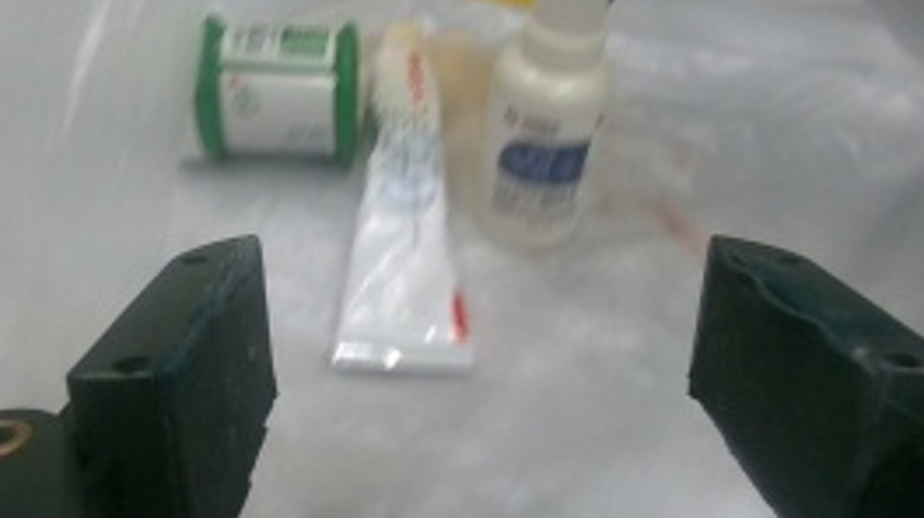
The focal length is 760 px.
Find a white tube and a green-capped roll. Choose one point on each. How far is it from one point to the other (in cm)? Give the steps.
White tube: at (404, 253), depth ≈ 20.3 cm
Green-capped roll: at (278, 89), depth ≈ 20.8 cm
Offset across the image ≈ 5.8 cm
Depth offset = 20.8 - 20.3 = 0.5 cm
Total distance = sqrt(offset across the image^2 + depth offset^2) = sqrt(5.8^2 + 0.5^2) = 5.8 cm
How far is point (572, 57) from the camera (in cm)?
17.9
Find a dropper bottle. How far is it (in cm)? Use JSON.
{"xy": [547, 110], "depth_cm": 18.5}
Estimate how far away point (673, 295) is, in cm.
21.2
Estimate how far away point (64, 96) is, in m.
0.237
